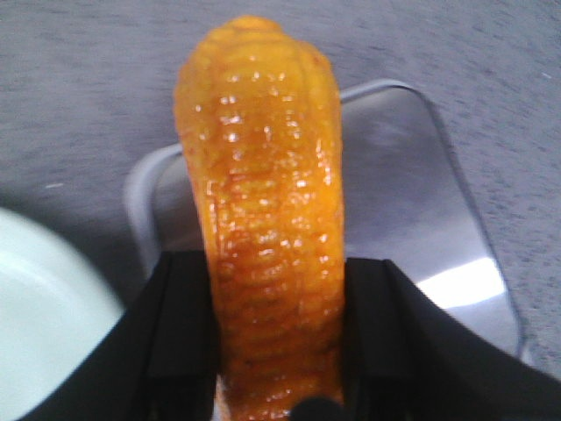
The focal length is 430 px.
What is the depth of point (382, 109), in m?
0.215
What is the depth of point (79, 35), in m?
0.218
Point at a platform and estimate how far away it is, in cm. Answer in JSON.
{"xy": [404, 202], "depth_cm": 19.1}
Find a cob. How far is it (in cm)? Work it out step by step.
Position in the image: (268, 220)
Endpoints: (202, 228), (343, 205)
Apparent size = sqrt((343 - 202)^2 + (228 - 205)^2) = 143 px
Physical size: about 3.4 cm
Distance = focal length * physical size / apparent size = 430 * 3.4 / 143 = 10.2 cm
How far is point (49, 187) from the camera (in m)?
0.199
